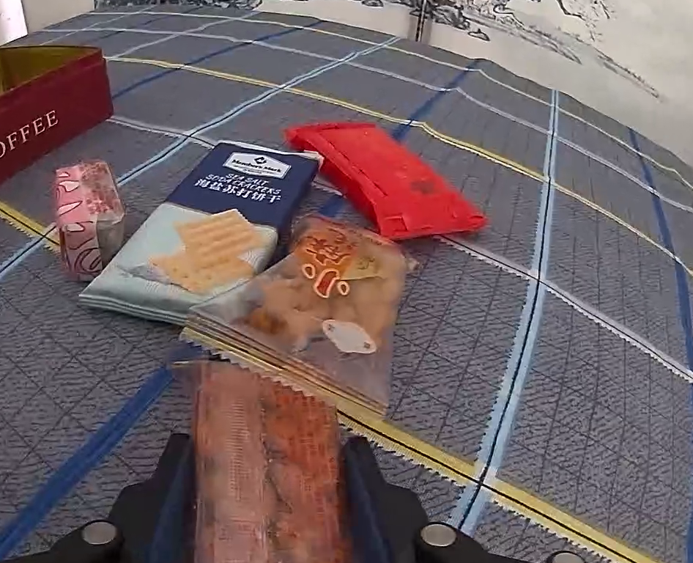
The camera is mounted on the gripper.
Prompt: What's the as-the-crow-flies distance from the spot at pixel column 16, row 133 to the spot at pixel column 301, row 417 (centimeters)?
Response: 23.4 centimeters

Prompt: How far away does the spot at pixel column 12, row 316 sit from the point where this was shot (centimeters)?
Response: 14.1 centimeters

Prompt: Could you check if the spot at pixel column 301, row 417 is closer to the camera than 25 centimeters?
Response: yes

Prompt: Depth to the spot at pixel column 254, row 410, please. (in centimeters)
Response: 11.3 centimeters

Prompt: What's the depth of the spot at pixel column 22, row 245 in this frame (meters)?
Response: 0.170 meters

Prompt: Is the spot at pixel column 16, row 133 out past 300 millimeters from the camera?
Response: no

